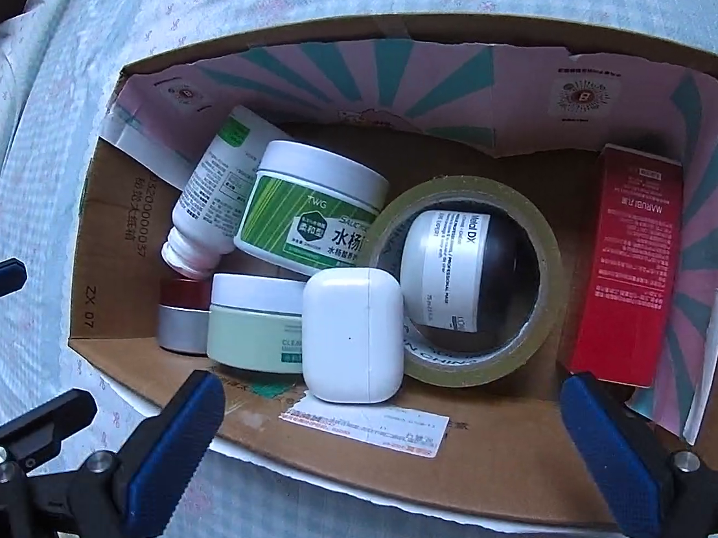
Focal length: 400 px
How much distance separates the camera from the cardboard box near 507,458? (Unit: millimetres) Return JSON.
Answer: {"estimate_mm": 131}
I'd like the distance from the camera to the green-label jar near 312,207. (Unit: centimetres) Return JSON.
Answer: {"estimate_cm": 17.2}
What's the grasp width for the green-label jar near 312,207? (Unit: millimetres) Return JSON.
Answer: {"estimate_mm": 58}
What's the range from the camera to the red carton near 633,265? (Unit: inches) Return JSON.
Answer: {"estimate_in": 5.9}
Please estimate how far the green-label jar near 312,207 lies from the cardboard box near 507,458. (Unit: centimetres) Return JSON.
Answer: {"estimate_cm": 13.0}
